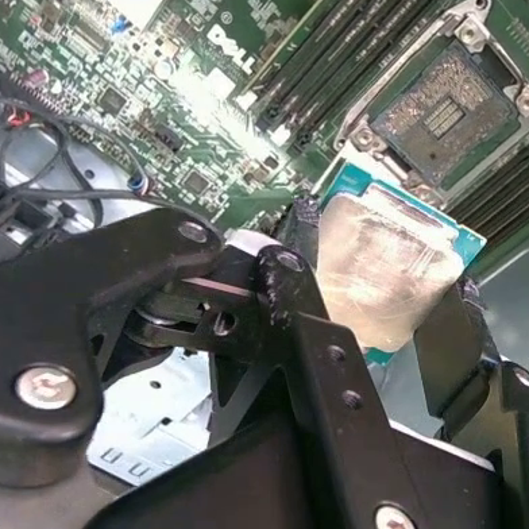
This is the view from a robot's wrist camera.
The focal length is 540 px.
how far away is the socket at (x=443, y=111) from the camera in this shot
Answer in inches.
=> The camera is 10.8 inches from the socket at (x=443, y=111).
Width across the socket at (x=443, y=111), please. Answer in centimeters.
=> That'd be about 6.6 centimeters.
